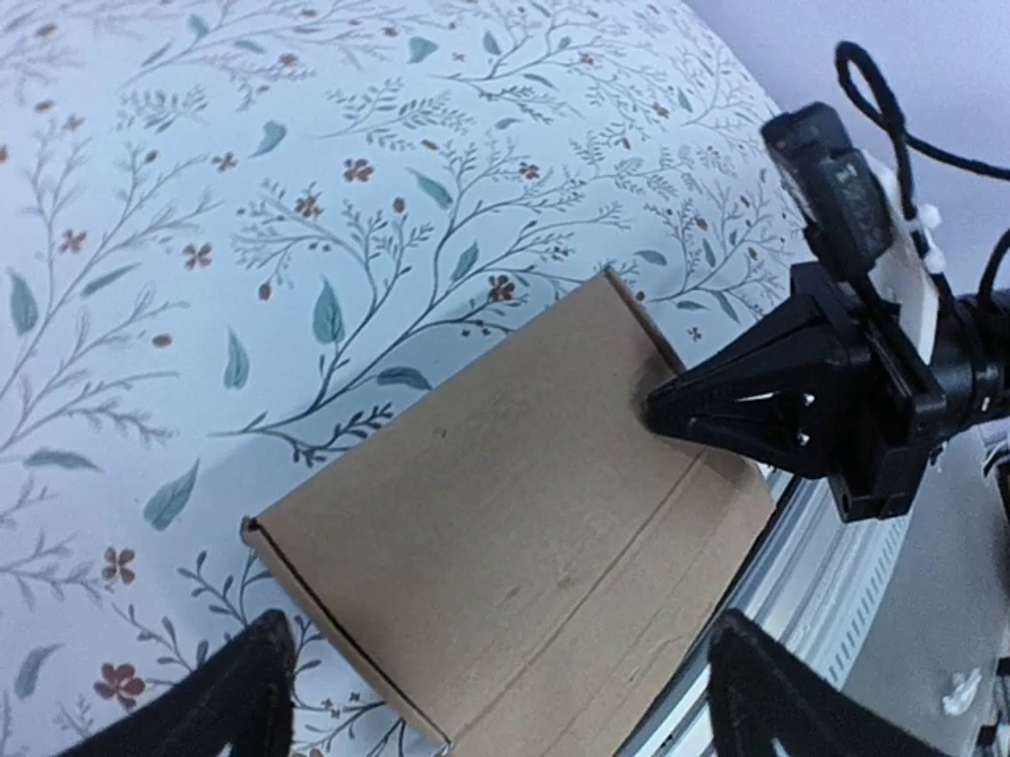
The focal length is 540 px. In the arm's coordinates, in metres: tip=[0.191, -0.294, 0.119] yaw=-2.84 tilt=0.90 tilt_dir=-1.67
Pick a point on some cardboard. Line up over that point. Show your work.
Cardboard: at (516, 559)
Where the gripper would land: (403, 617)
Error right in the picture ≈ 0.039 m
Error up in the picture ≈ 0.019 m
Picture right, in the arm's axes = (cos(yaw), sin(yaw)) = (cos(-2.84), sin(-2.84)) = (-0.955, -0.297)
Picture up, in the arm's axes = (-sin(yaw), cos(yaw)) = (0.297, -0.955)
Move = error right × picture right + error up × picture up = 0.039 × (-0.955, -0.297) + 0.019 × (0.297, -0.955) = (-0.032, -0.030) m
Goal = tip + move = (0.191, -0.294) + (-0.032, -0.030) = (0.159, -0.324) m
Length of the move = √((-0.032)² + (-0.030)²) = 0.044 m
Already lined up (within 0.02 m)? 0.044 ≥ 0.02, so no
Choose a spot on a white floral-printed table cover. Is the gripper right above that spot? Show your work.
White floral-printed table cover: at (281, 208)
Where the gripper would land: (403, 617)
Error right in the picture ≈ -0.056 m
Error up in the picture ≈ 0.170 m
Picture right, in the arm's axes = (cos(yaw), sin(yaw)) = (cos(-2.84), sin(-2.84)) = (-0.955, -0.297)
Picture up, in the arm's axes = (-sin(yaw), cos(yaw)) = (0.297, -0.955)
Move = error right × picture right + error up × picture up = -0.056 × (-0.955, -0.297) + 0.170 × (0.297, -0.955) = (0.104, -0.146) m
Goal = tip + move = (0.191, -0.294) + (0.104, -0.146) = (0.295, -0.440) m
Length of the move = √(0.104² + (-0.146)²) = 0.179 m
Lined up (within 0.02 m)? 0.179 ≥ 0.02, so no
